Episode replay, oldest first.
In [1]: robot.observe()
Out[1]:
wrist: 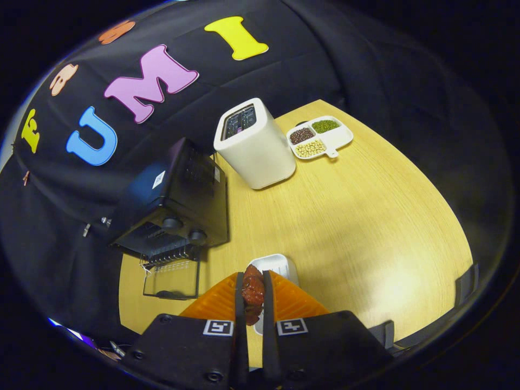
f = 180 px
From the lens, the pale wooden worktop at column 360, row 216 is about 25.8 cm away.
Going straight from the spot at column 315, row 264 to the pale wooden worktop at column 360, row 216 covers 11.5 cm.
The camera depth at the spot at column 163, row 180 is 27.7 cm.
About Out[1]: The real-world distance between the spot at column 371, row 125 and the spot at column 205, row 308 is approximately 103.7 cm.
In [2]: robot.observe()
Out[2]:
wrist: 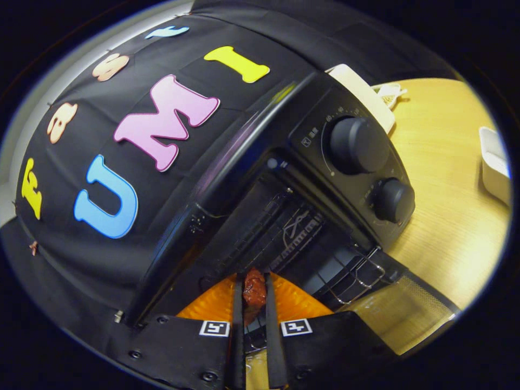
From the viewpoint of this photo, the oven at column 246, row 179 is 8.0 cm away.
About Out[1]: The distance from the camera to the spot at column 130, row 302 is 42.7 cm.
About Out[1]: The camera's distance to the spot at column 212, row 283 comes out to 32.0 cm.
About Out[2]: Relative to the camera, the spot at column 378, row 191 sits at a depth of 10.1 cm.
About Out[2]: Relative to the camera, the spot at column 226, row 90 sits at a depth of 57.2 cm.
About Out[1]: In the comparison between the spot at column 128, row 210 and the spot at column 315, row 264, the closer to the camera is the spot at column 315, row 264.
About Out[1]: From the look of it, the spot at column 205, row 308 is 7.6 cm from the camera.
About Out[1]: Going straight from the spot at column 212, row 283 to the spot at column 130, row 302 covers 51.2 cm.
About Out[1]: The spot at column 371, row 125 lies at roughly 73.9 cm from the camera.
